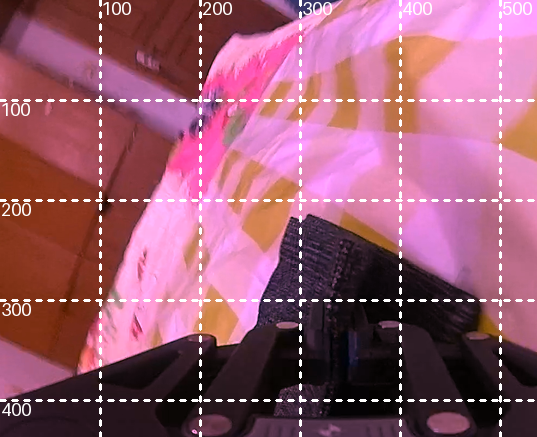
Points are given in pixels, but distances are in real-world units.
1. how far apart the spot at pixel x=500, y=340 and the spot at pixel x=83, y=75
Best guess: 292cm.
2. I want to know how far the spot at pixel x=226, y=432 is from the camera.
Estimated at 6cm.
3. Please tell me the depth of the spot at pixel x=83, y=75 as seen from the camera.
247cm.
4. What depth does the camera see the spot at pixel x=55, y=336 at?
I'd say 230cm.
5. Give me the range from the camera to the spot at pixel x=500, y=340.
8cm from the camera.
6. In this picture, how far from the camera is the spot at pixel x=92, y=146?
211cm, roughly.
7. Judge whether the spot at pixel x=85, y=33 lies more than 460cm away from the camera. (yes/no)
no
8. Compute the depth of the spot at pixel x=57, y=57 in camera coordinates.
Approximately 240cm.
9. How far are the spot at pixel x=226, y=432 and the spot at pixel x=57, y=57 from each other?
301cm or so.
